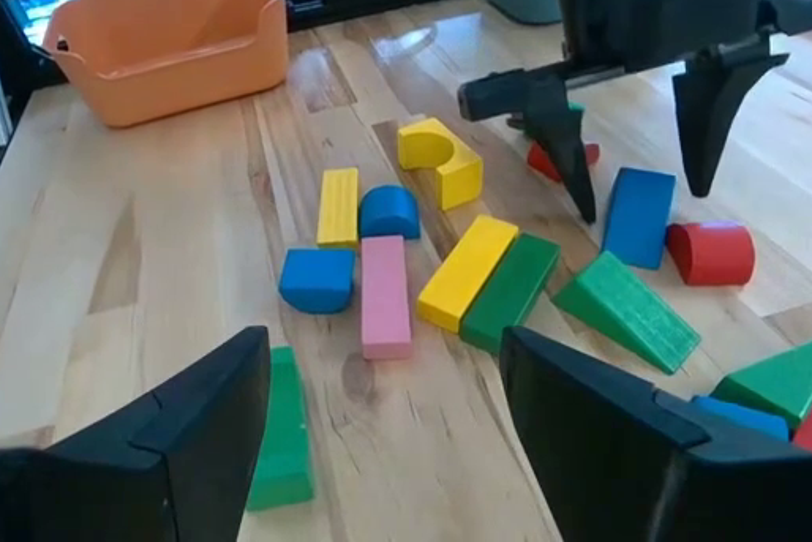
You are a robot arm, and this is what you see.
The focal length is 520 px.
Question: How far are you from the pink bar? Measure from the fingertips.
Answer: 0.177 m

Question: State whether the rounded red block at 710,247 appears left or right of the gripper.
Answer: right

